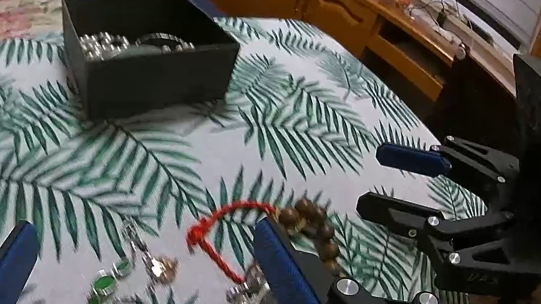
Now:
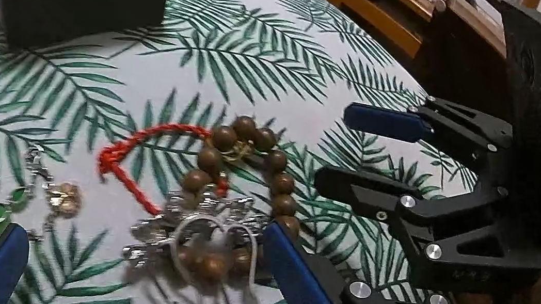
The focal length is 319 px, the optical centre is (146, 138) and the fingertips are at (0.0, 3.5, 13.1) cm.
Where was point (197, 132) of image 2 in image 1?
[264, 209]
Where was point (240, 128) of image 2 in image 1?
[301, 208]
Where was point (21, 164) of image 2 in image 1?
[120, 237]
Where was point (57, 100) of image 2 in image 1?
[143, 177]
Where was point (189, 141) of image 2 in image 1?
[257, 215]
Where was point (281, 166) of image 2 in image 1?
[329, 236]
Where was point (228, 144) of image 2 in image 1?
[292, 222]
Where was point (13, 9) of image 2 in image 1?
[97, 85]
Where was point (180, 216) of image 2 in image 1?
[259, 283]
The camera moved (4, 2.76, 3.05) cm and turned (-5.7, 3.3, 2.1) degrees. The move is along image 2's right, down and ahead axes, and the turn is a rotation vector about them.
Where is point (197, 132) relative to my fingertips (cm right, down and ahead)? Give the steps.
Same point in image 1: (264, 209)
Lens distortion: too large to triangulate
Depth ≈ 17.9 cm
Right of the camera = (x − centre x) × depth / focal length = (197 − 146) × 17.9 / 319 = 2.9 cm
Down from the camera = (y − centre y) × depth / focal length = (132 − 138) × 17.9 / 319 = -0.3 cm
Offset = (right, down, depth) − fingertips = (2.9, -0.3, 17.9) − (0.0, 3.5, 13.1) = (2.9, -3.8, 4.8) cm
Is that point where the fingertips would close? no
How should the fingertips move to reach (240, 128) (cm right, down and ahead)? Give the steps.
Same point in image 1: (301, 208)
Lens distortion: too large to triangulate
Depth ≈ 16.3 cm
Right of the camera = (x − centre x) × depth / focal length = (240 − 146) × 16.3 / 319 = 4.8 cm
Down from the camera = (y − centre y) × depth / focal length = (128 − 138) × 16.3 / 319 = -0.5 cm
Offset = (right, down, depth) − fingertips = (4.8, -0.5, 16.3) − (0.0, 3.5, 13.1) = (4.8, -4.0, 3.2) cm
Is that point where the fingertips would close? no
